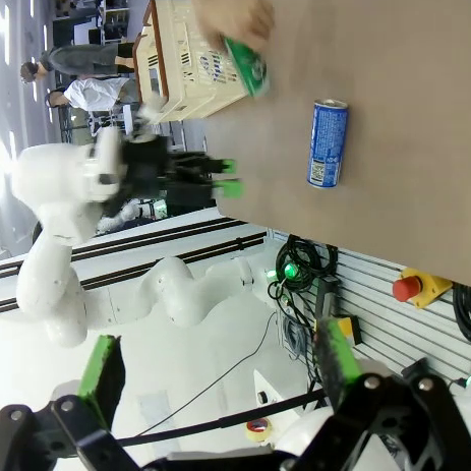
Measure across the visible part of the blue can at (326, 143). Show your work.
Real size ≈ 4.9 cm
Edge pixels: (311, 142), (343, 145)
Apparent size = √((343 − 311)² + (145 − 142)²) = 32 px
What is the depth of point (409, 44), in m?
0.37
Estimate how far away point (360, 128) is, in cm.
50.2
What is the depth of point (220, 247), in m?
1.81
